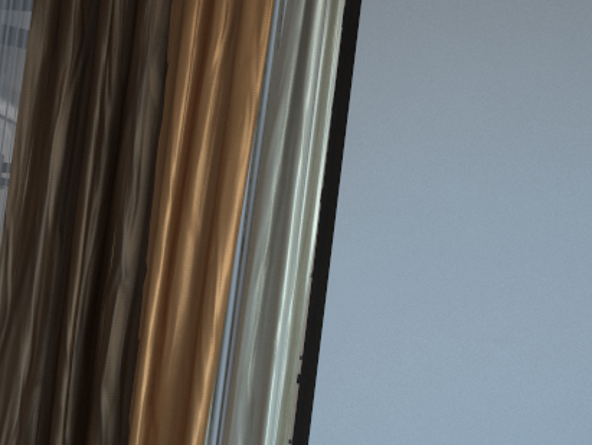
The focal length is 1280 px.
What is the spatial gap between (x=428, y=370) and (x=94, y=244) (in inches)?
36.9

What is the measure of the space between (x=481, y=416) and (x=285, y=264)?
24.6 inches

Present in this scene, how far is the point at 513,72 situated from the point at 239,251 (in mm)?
830

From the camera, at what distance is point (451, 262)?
334 centimetres

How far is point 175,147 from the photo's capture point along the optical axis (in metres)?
3.34

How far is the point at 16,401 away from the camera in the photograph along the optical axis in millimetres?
3268

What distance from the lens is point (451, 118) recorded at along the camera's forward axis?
3.38 meters

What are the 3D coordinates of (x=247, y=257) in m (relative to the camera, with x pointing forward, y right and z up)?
(3.36, -0.13, -0.09)

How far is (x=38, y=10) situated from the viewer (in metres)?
3.40

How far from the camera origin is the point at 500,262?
333 cm

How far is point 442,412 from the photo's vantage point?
130 inches

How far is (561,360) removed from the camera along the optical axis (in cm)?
328

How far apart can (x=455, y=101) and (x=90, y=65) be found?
0.97 metres

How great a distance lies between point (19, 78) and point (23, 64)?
42mm

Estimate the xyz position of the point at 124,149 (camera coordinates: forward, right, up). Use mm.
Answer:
(3374, -454, 196)

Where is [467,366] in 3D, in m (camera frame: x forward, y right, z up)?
(3.31, 0.43, -0.37)

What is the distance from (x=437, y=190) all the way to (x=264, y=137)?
466 mm

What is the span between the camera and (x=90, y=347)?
132 inches

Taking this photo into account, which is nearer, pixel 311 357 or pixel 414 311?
pixel 414 311

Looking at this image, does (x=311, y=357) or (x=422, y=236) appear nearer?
(x=422, y=236)

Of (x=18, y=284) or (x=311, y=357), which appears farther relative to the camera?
(x=311, y=357)
